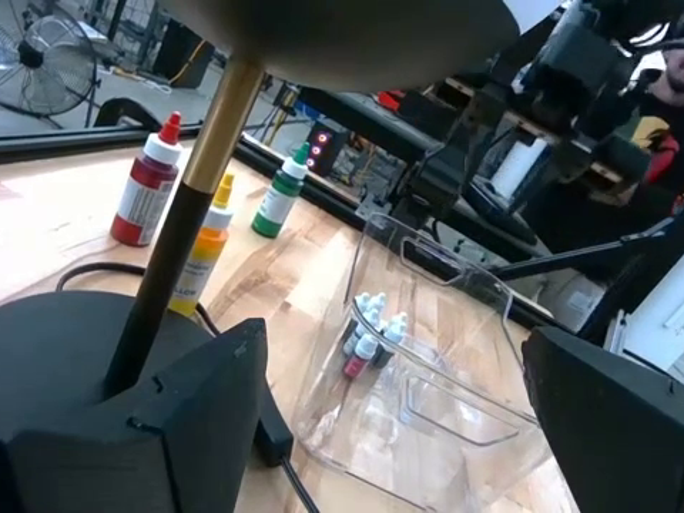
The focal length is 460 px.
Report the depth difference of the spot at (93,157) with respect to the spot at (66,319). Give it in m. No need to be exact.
Around 0.27m deeper.
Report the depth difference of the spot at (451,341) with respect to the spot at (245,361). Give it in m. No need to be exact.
Around 0.42m deeper.
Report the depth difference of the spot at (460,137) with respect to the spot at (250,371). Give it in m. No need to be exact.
Around 0.60m deeper.
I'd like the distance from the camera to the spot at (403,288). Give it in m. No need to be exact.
It's roughly 0.53m from the lens.
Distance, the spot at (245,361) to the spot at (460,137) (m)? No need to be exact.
Best guess: 0.66m.
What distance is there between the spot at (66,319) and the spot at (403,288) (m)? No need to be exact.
0.35m
